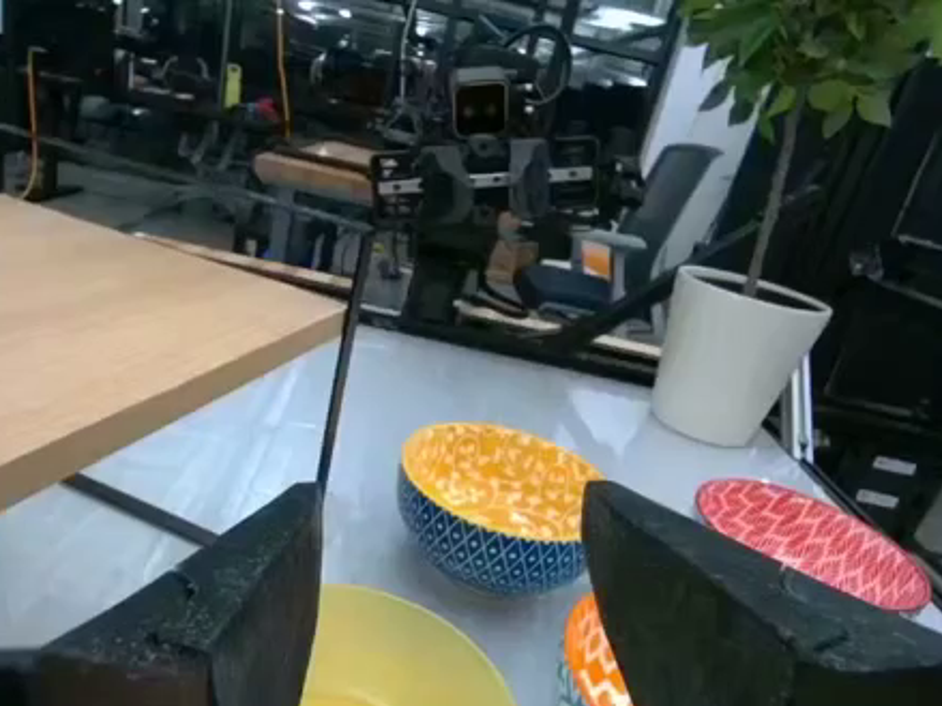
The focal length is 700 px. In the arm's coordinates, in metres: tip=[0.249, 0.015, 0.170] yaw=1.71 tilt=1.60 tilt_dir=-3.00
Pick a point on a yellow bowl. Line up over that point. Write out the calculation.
Yellow bowl: at (385, 679)
Where the gripper would land: (413, 670)
Offset right in the picture ≈ 0.019 m, ignoring height (the point only appears left of the landing spot because of the viewpoint)
Offset up in the picture ≈ 0.142 m
Picture right, in the arm's axes = (cos(yaw), sin(yaw)) = (cos(1.71), sin(1.71)) = (-0.139, 0.990)
Picture up, in the arm's axes = (-sin(yaw), cos(yaw)) = (-0.990, -0.139)
Move = offset right × picture right + offset up × picture up = 0.019 × (-0.139, 0.990) + 0.142 × (-0.990, -0.139) = (-0.143, -0.001) m
Target = tip + move = (0.249, 0.015) + (-0.143, -0.001) = (0.106, 0.014) m
Distance to move = √((-0.143)² + (-0.001)²) = 0.143 m
Lined up to begin with (within 0.02 m)? 0.143 ≥ 0.02, so no
